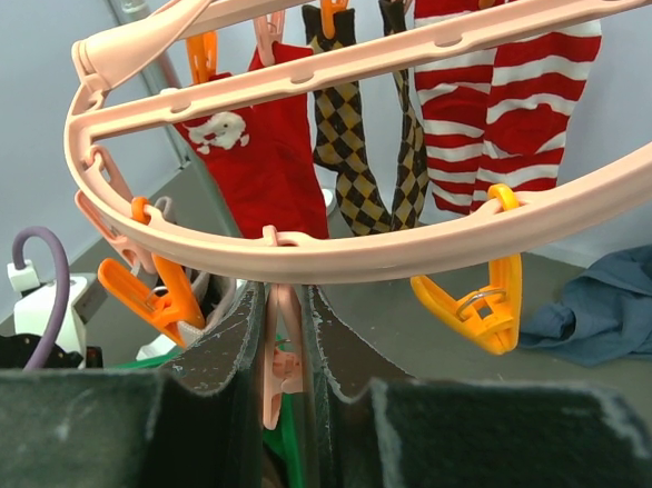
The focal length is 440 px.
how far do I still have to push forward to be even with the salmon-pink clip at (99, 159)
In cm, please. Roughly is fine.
7 cm.
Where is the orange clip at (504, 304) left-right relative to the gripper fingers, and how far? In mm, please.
Right by 76 mm.
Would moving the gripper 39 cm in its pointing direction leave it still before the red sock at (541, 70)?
No.
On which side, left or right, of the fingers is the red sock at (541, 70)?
Right.
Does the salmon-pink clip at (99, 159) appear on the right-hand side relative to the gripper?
No.
